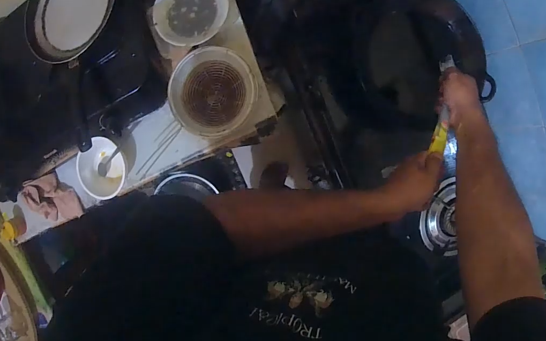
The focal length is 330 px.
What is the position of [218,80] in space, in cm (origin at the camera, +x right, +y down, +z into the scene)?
(-11.0, -16.7, 61.4)

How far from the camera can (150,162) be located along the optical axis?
668 mm

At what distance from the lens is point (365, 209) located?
1.326 ft

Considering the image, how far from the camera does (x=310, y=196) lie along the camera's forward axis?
376 millimetres

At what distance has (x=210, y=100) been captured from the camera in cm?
61.9

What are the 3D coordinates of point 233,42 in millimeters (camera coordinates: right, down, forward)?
(-88, -253, 638)

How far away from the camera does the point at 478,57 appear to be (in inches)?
22.58

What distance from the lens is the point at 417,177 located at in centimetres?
39.9

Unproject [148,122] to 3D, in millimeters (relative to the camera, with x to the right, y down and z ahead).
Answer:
(-269, -91, 667)

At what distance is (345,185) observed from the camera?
79.8cm

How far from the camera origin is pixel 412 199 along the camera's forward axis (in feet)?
1.331

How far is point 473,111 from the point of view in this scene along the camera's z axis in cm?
39.1
